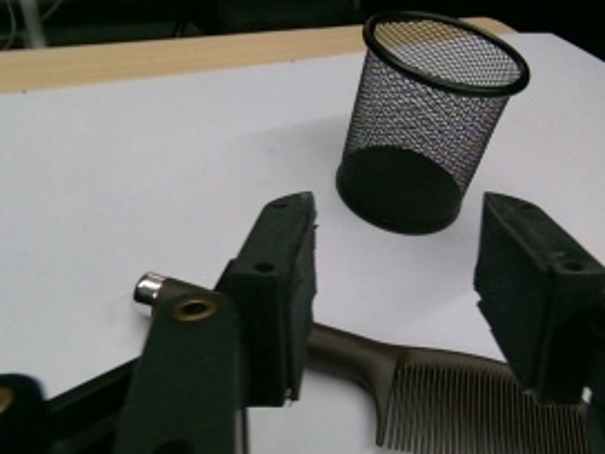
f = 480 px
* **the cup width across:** 75 mm
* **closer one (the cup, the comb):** the comb
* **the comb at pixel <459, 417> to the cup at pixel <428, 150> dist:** 129 mm
